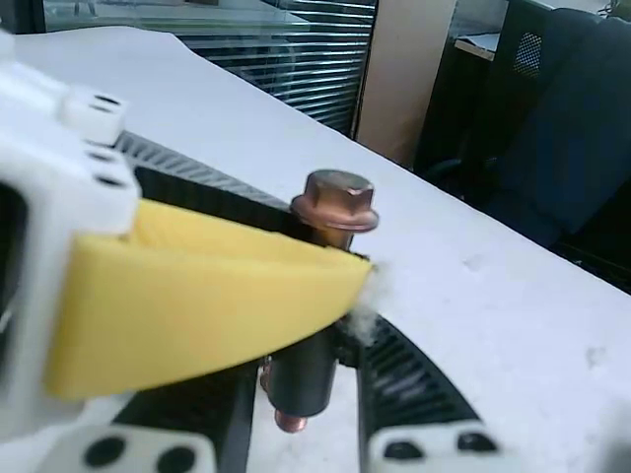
Which is more close to camera, pixel (x=191, y=368) or the dark sleeve at (x=304, y=370)? Reply in plain English.
Between pixel (x=191, y=368) and the dark sleeve at (x=304, y=370), the one more in the foreground is pixel (x=191, y=368).
6 in — is pixel (x=464, y=268) closer than that to the camera? Write 1 for yes and 0 for no.
0
Depth-wise, pixel (x=521, y=272) or pixel (x=203, y=403): which comes first? Reply in plain English.
Depth-wise, of pixel (x=521, y=272) and pixel (x=203, y=403), the nearer is pixel (x=203, y=403).
What's the depth to pixel (x=241, y=325)? Reply in plain English.
The depth of pixel (x=241, y=325) is 3 in.
How far is pixel (x=581, y=49) from me, looking through this camera? Reply in plain English.
The estimated depth of pixel (x=581, y=49) from the camera is 17 in.
Find the distance between pixel (x=584, y=82) and the camera. Reply in plain English.
Along the camera's viewing axis, pixel (x=584, y=82) is 17 in out.
Could you work out the distance between the dark sleeve at (x=304, y=370) and pixel (x=584, y=82)? Reply in plain English.
Measured point to point, the dark sleeve at (x=304, y=370) and pixel (x=584, y=82) are 18 in apart.
